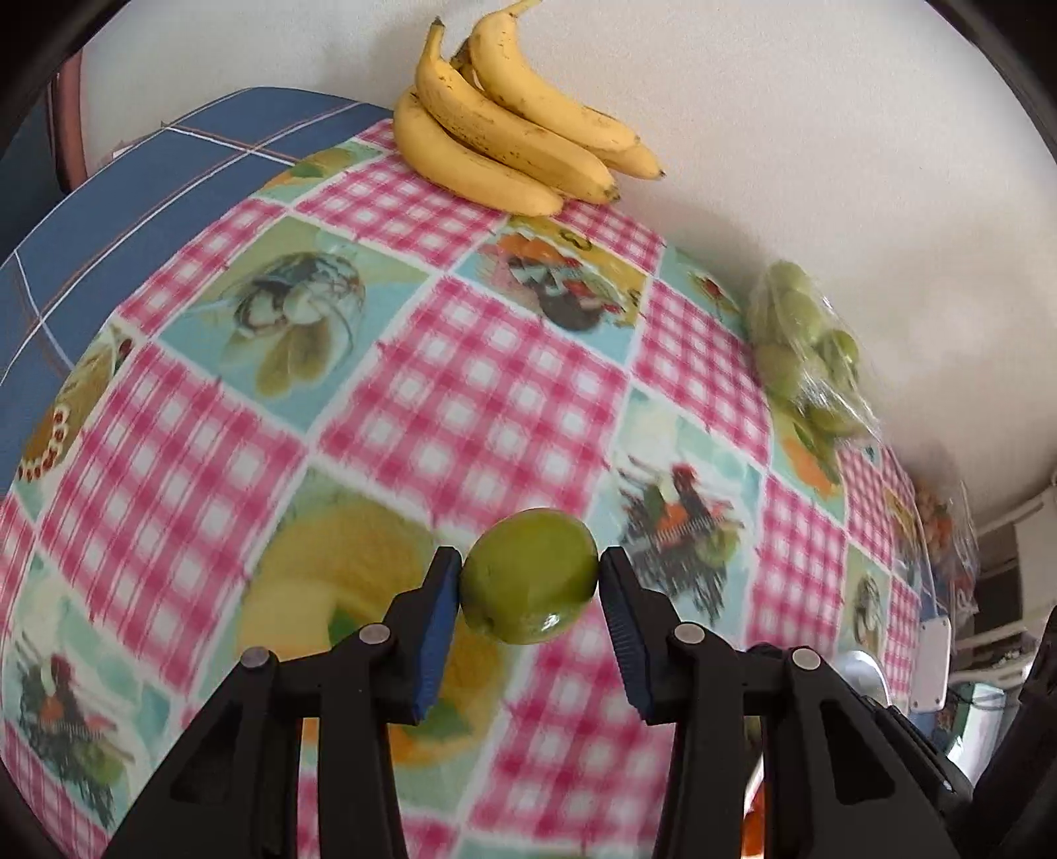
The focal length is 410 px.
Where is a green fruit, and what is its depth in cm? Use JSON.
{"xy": [530, 573], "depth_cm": 10.6}
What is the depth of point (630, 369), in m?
0.23
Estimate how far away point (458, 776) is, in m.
0.12
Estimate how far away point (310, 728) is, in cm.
11.3
